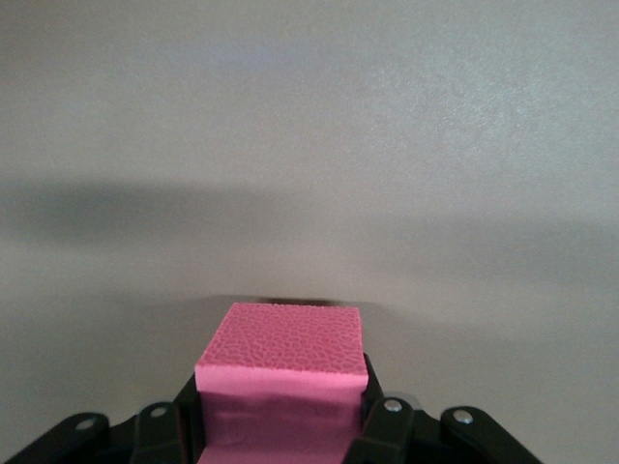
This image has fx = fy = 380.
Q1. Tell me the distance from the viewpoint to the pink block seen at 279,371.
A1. 120 mm

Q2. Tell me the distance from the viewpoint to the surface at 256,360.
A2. 126 mm

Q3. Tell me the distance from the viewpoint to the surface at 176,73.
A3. 176 mm

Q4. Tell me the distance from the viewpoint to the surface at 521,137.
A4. 181 mm

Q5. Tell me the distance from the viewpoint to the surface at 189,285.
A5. 197 mm

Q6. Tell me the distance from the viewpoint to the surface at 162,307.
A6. 199 mm

